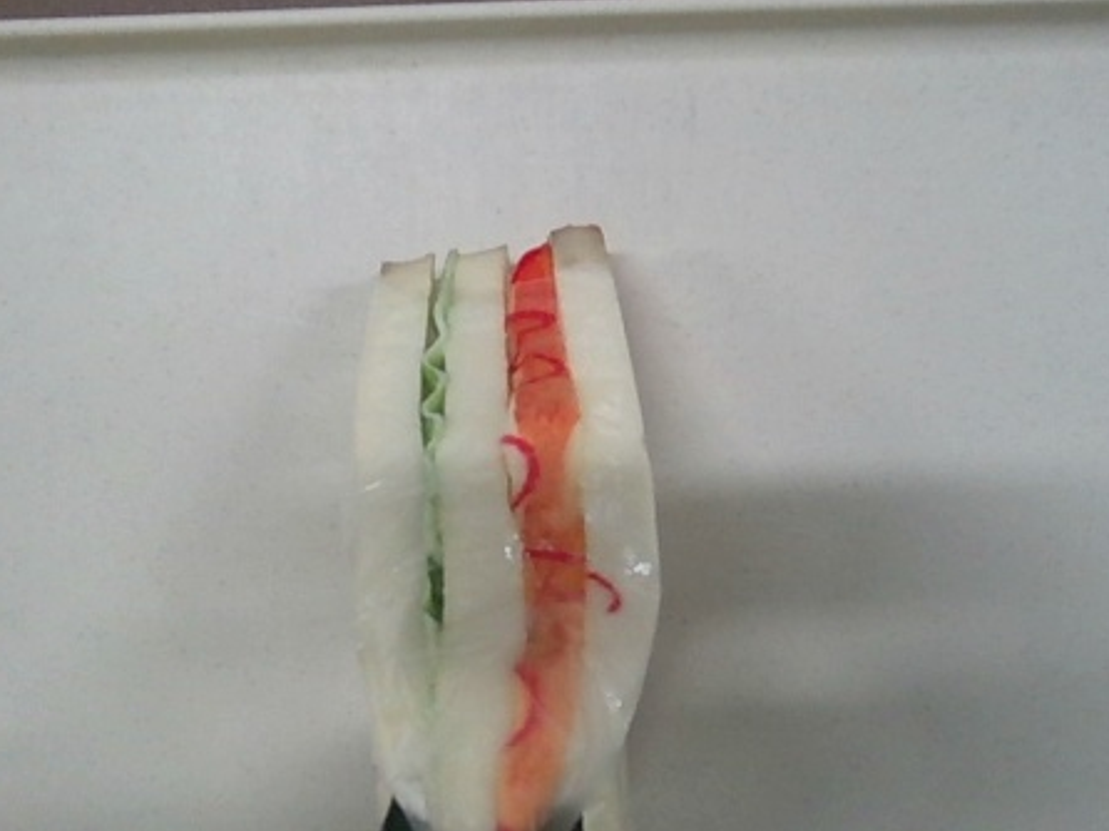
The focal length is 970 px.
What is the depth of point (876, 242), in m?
0.221
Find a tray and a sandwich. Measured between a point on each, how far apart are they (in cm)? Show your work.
Tray: at (963, 374), depth ≈ 22.6 cm
Sandwich: at (503, 625), depth ≈ 13.6 cm
Gap in the image plane ≈ 11.2 cm
Depth gap = 22.6 - 13.6 = 9.0 cm
Distance = √(gap in the image plane² + depth gap²) = √(11.2² + 9.0²) = 14.4 cm
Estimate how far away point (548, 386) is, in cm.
15.6
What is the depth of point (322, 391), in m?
0.223
